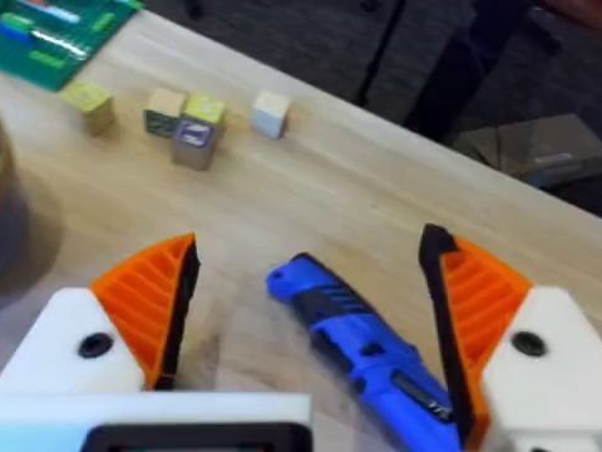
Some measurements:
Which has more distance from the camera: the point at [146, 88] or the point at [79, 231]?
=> The point at [146, 88].
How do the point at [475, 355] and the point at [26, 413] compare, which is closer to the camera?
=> The point at [26, 413].
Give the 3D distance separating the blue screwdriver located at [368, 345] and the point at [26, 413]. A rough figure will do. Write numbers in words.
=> Twenty-four centimetres.
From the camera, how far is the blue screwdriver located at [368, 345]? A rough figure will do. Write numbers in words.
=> Thirty-two centimetres.
